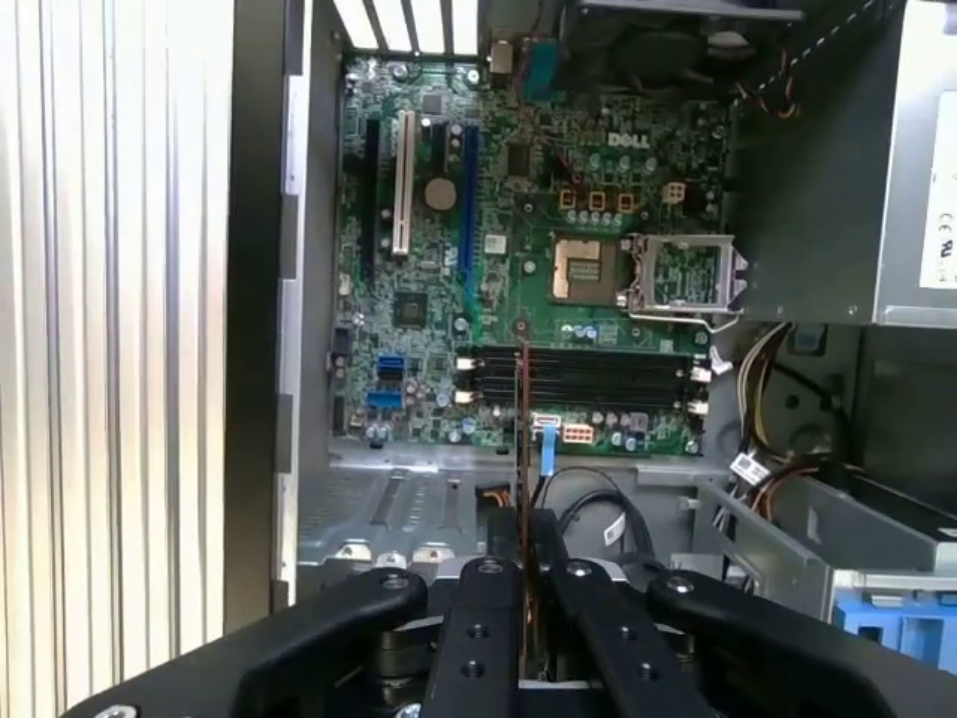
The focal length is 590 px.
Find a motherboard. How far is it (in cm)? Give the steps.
Position in the image: (554, 225)
Opposite edges: (338, 251), (732, 269)
Size in pixels = √((732 − 338)² + (269 − 251)²) = 394 px
Physical size ≈ 24.4 cm
Distance = focal length × physical size / size in pixels = 590 × 24.4 / 394 = 36.5 cm
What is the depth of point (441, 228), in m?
0.375
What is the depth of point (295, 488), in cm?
23.8
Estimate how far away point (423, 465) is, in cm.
39.7
